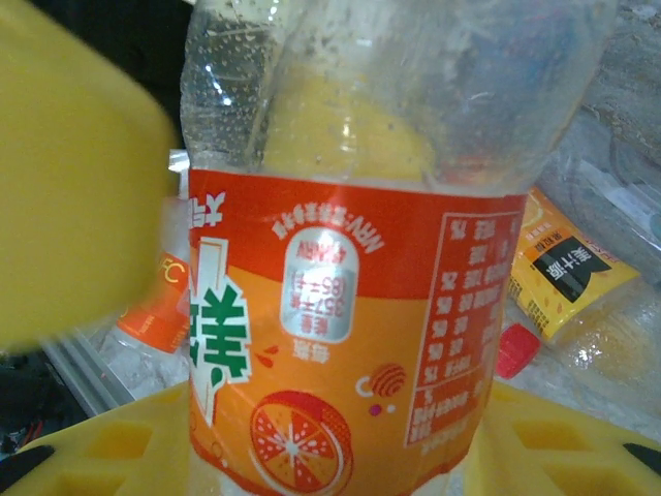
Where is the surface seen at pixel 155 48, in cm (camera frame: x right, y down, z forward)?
(-5.0, -5.7, 11.4)

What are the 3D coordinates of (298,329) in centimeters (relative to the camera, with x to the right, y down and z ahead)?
(-0.4, 1.0, 5.1)

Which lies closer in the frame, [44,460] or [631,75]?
[44,460]

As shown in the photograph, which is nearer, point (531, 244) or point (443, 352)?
point (443, 352)

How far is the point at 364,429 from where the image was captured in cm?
5.2

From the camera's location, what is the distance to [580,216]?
0.927 feet

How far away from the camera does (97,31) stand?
0.099m

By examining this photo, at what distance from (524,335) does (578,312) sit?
0.108 ft

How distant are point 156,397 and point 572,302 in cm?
20.8

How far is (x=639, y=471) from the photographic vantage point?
2.25 inches

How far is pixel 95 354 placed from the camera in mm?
438

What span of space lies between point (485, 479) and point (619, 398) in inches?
8.95

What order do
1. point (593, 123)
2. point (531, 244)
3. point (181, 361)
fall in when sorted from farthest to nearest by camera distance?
point (181, 361)
point (593, 123)
point (531, 244)

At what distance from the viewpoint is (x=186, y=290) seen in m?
0.344

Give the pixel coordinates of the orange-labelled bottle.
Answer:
[340,310]

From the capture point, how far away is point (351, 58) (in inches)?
2.00

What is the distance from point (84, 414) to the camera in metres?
0.408

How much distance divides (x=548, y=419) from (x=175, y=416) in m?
0.067
